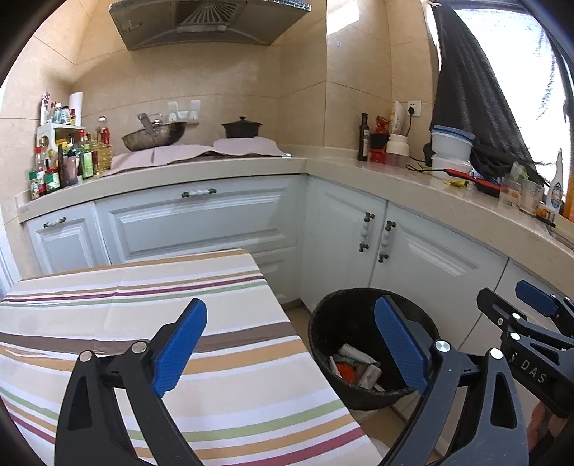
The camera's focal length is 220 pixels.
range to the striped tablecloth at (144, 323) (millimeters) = 264
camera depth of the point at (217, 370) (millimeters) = 216
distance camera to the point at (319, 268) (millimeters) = 889
